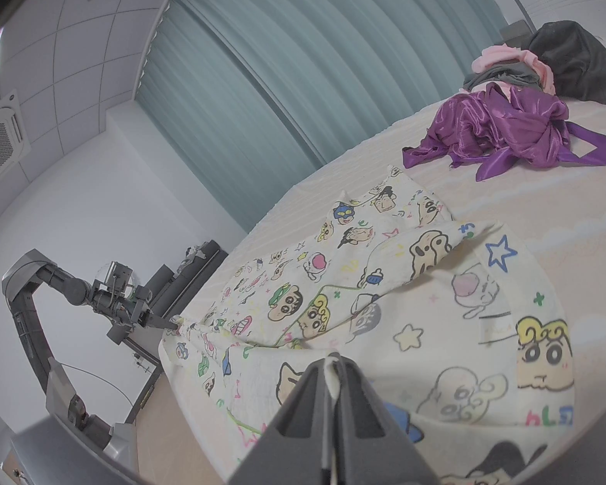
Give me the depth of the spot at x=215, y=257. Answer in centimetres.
approximately 238.1 centimetres

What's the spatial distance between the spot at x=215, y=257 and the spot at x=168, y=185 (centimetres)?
approximately 109.5 centimetres

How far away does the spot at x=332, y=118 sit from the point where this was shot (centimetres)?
approximately 140.5 centimetres

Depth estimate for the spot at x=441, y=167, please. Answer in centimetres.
approximately 26.7 centimetres

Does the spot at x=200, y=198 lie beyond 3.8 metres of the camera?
no

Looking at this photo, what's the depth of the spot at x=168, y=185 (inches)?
approximately 88.7 inches

